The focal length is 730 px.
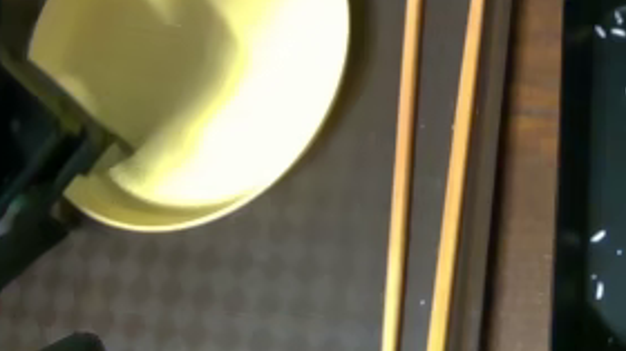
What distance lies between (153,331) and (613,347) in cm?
21.9

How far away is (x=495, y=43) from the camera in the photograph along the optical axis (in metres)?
0.328

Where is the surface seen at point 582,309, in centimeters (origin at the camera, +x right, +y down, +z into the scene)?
(11.3, 5.7, 29.2)

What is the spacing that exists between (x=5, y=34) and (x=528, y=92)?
0.995 ft

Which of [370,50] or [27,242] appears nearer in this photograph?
[27,242]

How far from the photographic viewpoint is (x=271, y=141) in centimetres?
37.2

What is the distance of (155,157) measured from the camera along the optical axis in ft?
1.311

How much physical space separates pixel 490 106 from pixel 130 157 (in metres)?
0.193

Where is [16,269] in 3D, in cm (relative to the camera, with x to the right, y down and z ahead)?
(-12.0, 3.8, 33.6)

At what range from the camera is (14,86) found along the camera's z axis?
30.2 cm

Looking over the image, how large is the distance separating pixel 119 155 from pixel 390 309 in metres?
0.167

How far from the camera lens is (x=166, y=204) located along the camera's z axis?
0.391 m

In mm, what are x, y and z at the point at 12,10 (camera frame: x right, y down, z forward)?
(-168, -96, 453)

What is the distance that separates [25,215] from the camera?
0.310 metres

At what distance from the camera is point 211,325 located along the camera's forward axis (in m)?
0.367

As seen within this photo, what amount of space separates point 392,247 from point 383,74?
0.278 feet

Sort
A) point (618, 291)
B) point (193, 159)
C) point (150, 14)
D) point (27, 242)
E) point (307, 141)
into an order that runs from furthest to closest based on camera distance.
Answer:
point (150, 14) → point (193, 159) → point (307, 141) → point (27, 242) → point (618, 291)

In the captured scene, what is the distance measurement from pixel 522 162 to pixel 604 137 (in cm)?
3.8

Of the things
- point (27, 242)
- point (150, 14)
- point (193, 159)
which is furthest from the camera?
point (150, 14)

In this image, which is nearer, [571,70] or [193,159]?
[571,70]

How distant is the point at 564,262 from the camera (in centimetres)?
28.8

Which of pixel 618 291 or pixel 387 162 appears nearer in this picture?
pixel 618 291

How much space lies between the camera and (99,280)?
39.9 cm
